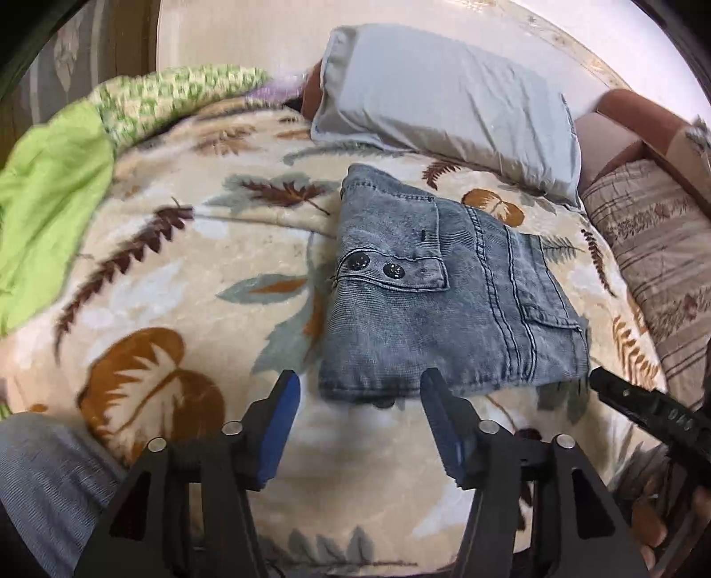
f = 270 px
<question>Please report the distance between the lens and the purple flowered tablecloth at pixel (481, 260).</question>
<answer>no purple flowered tablecloth in view</answer>
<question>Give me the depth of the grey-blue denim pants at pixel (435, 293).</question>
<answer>18.5 centimeters</answer>
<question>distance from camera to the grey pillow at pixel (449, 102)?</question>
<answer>42.2 centimeters</answer>
